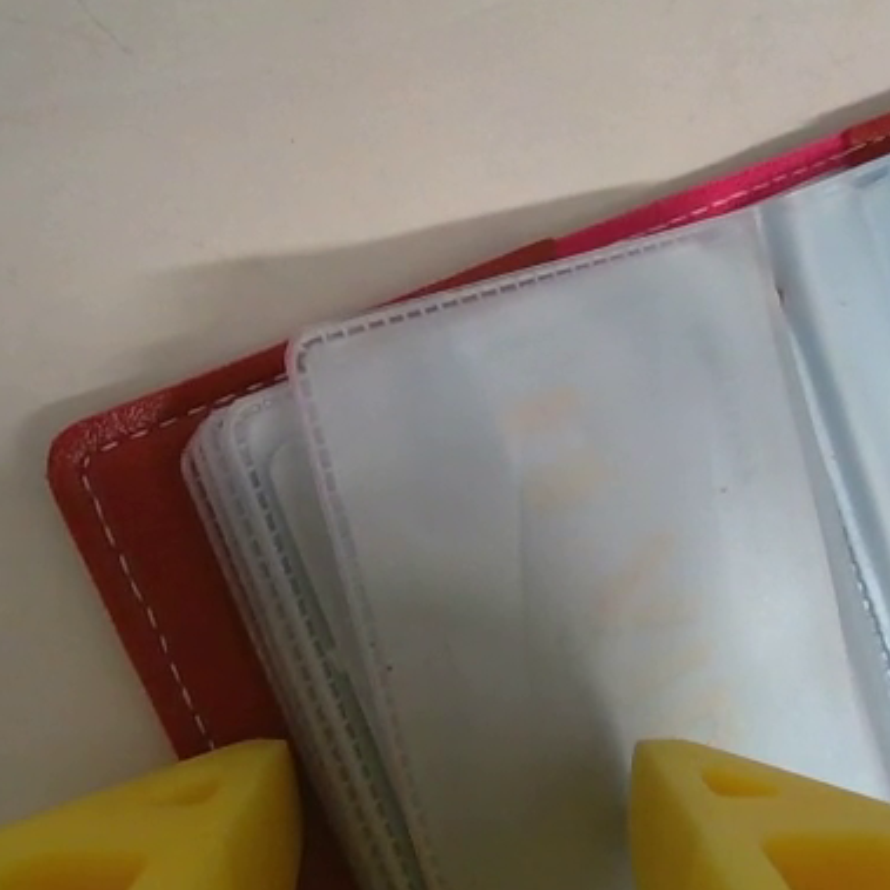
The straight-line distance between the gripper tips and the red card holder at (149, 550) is 3.9 centimetres.
